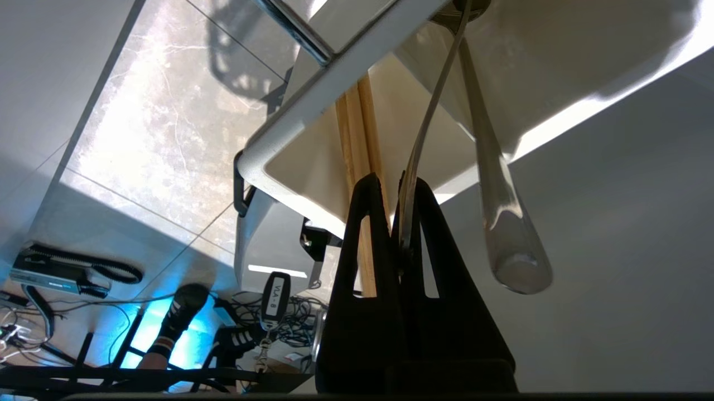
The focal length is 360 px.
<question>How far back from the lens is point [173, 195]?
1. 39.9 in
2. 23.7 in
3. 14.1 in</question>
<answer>1</answer>
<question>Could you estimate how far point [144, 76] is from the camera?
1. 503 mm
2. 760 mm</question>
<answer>2</answer>
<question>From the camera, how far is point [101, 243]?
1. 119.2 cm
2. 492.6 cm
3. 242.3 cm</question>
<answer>1</answer>
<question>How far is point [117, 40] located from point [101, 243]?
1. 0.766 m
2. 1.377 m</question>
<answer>1</answer>
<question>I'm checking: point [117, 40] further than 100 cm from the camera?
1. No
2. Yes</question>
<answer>1</answer>
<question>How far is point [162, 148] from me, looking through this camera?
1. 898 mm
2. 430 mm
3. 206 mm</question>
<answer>1</answer>
